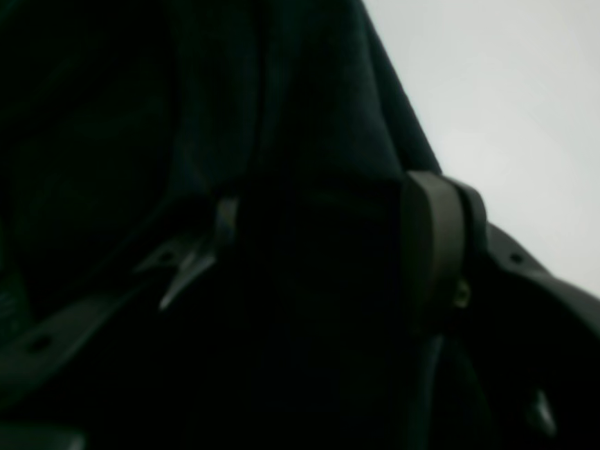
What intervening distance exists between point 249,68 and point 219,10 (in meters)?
0.02

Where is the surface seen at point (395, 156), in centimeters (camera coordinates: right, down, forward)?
(2.9, -2.0, 11.0)

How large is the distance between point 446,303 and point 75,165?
119 mm

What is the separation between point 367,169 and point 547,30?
0.243ft

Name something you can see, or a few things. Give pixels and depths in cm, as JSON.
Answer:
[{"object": "black cloth", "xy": [286, 108], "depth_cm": 11.2}]

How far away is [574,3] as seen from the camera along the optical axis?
106 mm

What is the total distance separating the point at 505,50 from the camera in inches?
4.43

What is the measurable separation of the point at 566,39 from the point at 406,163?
0.212ft

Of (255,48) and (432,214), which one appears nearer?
(432,214)

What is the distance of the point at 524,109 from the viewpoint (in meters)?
0.11

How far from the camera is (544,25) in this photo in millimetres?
109

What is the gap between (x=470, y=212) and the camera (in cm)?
8.2

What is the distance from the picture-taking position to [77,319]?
67mm

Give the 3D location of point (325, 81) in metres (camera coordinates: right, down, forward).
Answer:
(0.008, -0.043, 0.111)

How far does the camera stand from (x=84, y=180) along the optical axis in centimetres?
12.7

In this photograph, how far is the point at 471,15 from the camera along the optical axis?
115mm

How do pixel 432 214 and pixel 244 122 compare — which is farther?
pixel 244 122
